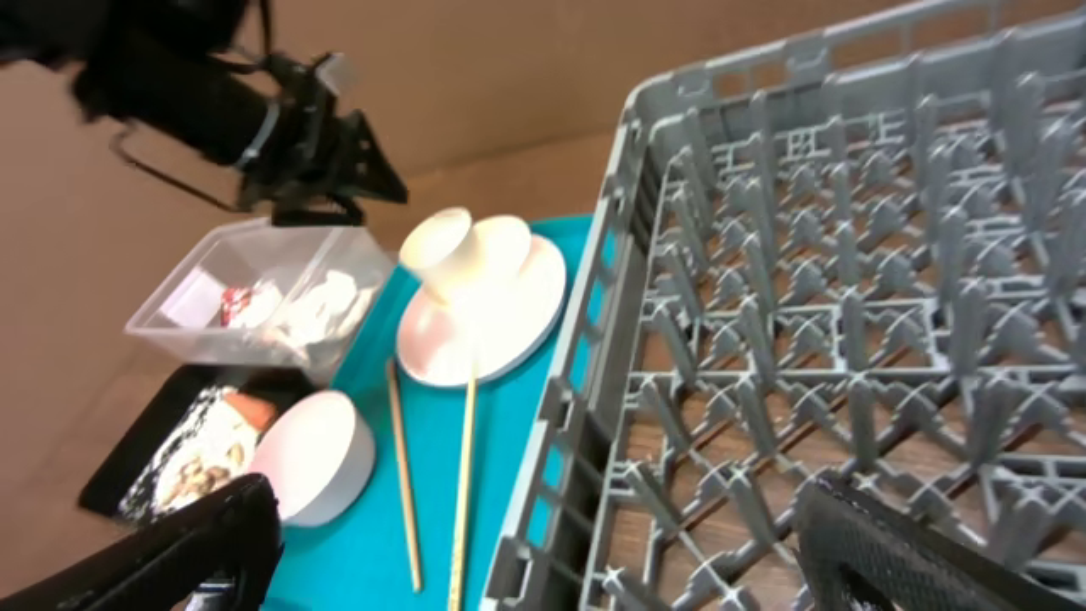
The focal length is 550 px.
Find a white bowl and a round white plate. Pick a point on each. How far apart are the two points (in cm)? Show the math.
White bowl: pixel (314, 450), depth ~ 46.3 cm
Round white plate: pixel (503, 325), depth ~ 48.5 cm
Offset in the image plane ~ 18.9 cm
Depth offset = 48.5 - 46.3 = 2.2 cm
Distance = sqrt(offset in the image plane**2 + depth offset**2) = sqrt(18.9**2 + 2.2**2) = 19.0 cm
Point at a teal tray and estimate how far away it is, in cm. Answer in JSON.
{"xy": [345, 569], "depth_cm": 42.8}
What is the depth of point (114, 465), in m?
0.632
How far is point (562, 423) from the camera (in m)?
0.334
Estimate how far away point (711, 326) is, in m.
0.399
